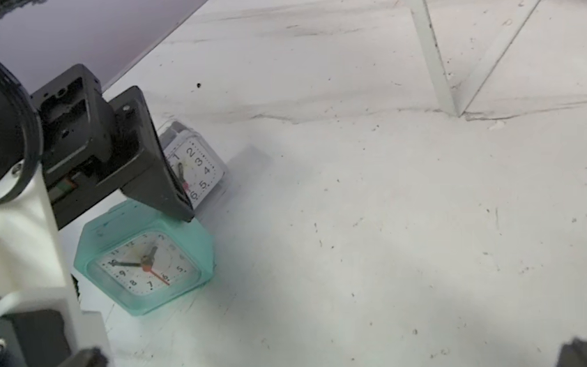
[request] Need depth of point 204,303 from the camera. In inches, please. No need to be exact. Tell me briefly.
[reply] 12 inches.
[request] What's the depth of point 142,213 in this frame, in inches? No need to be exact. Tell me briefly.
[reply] About 11 inches.
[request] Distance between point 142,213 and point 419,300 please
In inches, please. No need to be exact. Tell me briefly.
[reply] Around 6 inches.
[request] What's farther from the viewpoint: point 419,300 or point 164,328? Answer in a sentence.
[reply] Point 164,328 is more distant.
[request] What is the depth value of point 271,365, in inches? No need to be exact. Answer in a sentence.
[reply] I'd estimate 11 inches.
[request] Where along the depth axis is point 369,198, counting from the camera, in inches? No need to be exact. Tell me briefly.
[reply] 12 inches from the camera.
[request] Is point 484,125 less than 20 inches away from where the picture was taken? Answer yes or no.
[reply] Yes
